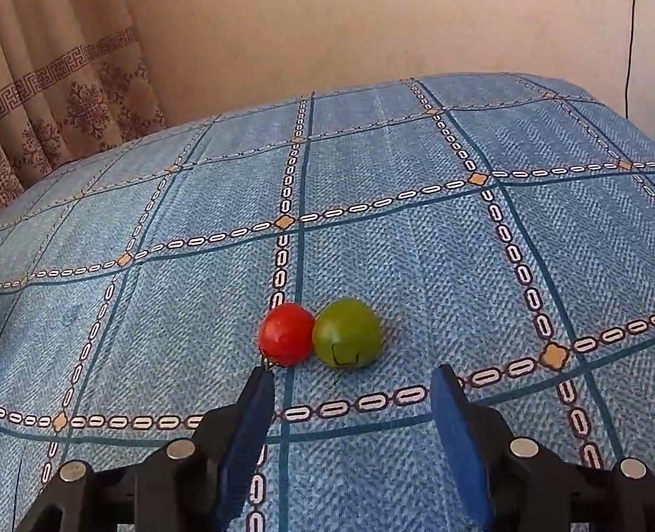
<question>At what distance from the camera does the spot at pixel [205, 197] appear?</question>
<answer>0.286 metres</answer>
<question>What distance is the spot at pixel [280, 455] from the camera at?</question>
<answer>0.137 metres</answer>
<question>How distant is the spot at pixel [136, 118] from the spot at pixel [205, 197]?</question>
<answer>0.896 metres</answer>
